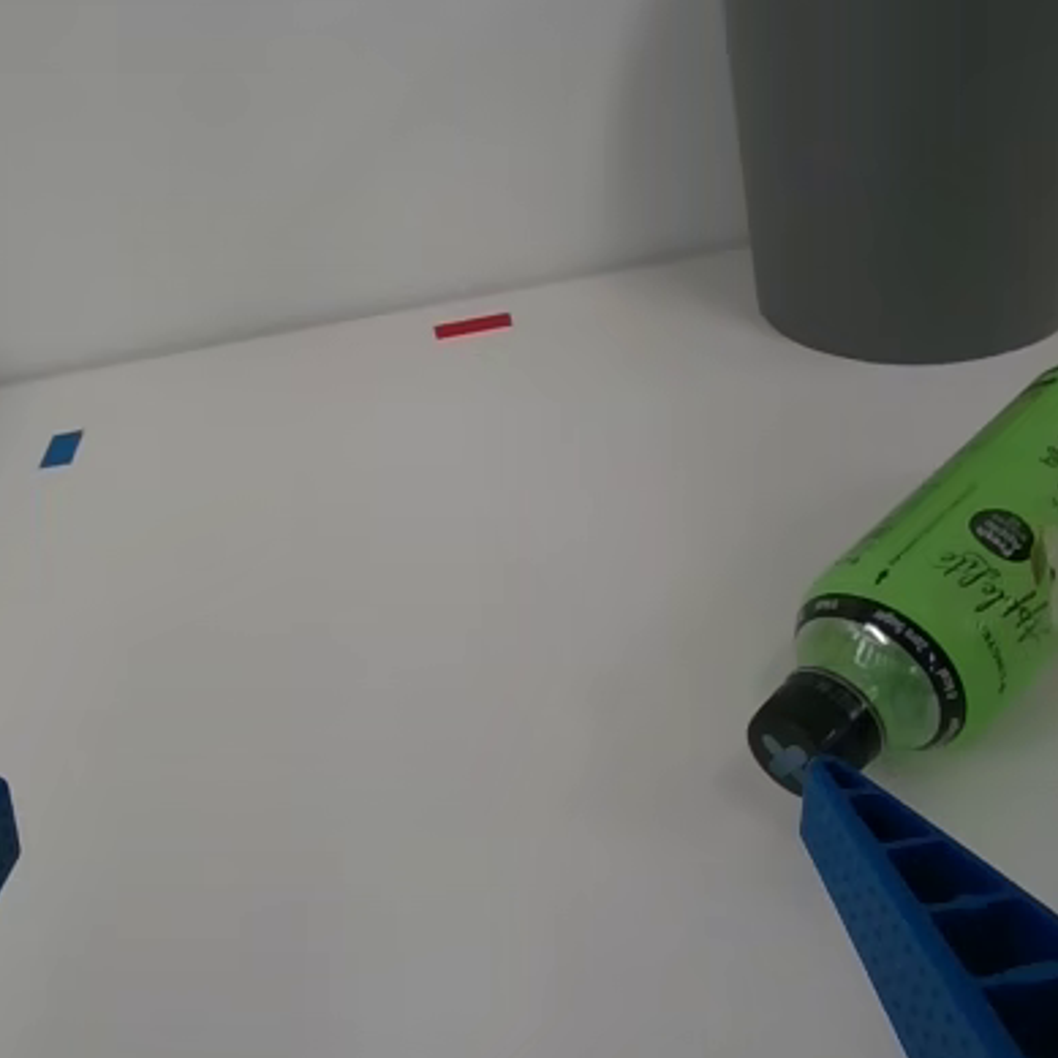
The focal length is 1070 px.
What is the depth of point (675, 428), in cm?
50.8
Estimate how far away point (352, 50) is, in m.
0.59
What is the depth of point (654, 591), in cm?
41.2
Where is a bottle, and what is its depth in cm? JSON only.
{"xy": [964, 575], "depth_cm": 30.5}
